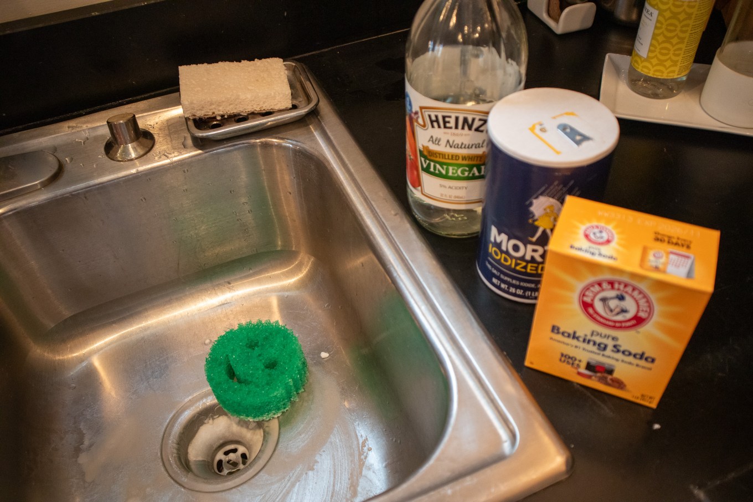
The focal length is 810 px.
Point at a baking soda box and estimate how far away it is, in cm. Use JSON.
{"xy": [620, 298], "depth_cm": 49.4}
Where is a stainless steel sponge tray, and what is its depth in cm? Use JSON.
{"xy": [264, 118], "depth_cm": 77.3}
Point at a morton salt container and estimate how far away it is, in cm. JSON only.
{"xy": [537, 179], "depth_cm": 51.9}
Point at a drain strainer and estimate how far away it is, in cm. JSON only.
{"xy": [215, 446], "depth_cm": 76.6}
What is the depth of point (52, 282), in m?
0.793
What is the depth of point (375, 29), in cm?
90.5
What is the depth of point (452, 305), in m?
0.621
